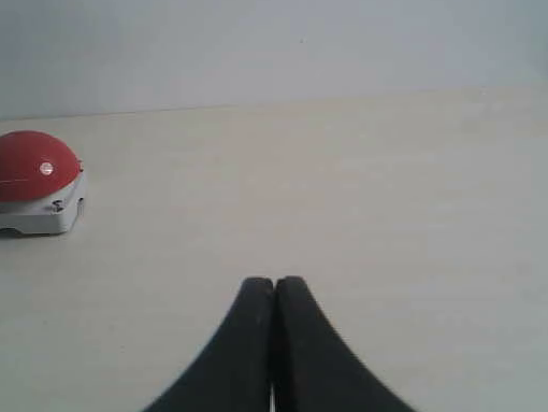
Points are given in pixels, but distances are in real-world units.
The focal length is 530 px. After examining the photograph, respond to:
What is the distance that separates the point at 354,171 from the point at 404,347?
22.1cm

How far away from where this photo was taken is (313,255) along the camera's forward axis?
42.7 centimetres

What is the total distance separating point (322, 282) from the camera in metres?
0.401

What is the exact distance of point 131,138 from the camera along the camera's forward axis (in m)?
0.610

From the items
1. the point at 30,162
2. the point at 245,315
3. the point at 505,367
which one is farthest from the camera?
the point at 30,162

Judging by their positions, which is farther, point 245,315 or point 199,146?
point 199,146

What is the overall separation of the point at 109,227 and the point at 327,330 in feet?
1.327

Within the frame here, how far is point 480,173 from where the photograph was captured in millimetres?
520

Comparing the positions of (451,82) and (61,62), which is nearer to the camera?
(61,62)

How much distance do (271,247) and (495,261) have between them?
174mm

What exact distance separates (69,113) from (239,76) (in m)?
0.220

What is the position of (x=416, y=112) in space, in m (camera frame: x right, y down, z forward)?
(0.173, -0.114, 0.639)

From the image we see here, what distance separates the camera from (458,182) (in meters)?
0.509

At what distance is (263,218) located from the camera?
470mm

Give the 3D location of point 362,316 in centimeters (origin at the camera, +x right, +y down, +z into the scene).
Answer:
(6.1, 7.6, 37.2)

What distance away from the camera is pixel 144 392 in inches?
12.93

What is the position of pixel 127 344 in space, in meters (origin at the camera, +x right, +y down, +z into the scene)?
(-0.097, 0.091, 0.358)

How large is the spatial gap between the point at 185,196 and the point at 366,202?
6.71 inches

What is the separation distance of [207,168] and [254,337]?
46.4 centimetres

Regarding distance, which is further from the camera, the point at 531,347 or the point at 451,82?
the point at 451,82

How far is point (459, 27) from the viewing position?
0.640 meters

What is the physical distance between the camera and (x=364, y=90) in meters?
0.681

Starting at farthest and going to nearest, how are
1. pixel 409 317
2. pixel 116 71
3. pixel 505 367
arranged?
pixel 116 71
pixel 409 317
pixel 505 367
